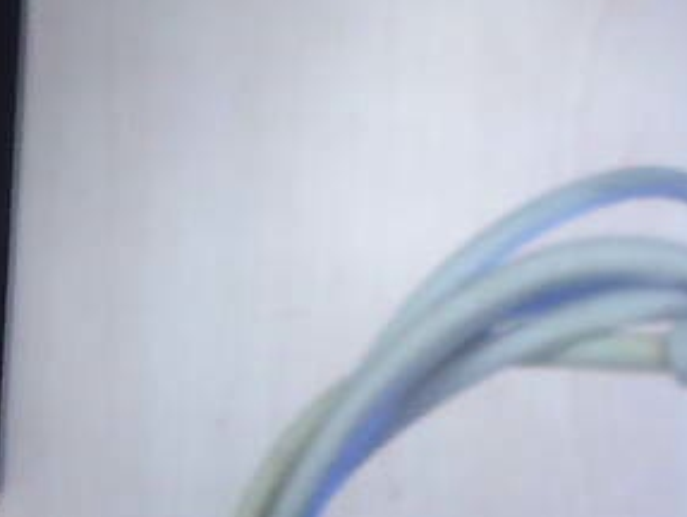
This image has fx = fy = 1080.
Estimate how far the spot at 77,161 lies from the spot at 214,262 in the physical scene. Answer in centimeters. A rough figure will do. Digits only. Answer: 6
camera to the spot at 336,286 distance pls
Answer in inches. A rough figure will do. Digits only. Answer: 13
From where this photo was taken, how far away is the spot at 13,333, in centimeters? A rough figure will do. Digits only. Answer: 37
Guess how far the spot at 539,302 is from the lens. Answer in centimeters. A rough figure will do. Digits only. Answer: 9
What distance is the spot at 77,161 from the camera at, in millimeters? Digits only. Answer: 371
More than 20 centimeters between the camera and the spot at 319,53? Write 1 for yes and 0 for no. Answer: 1
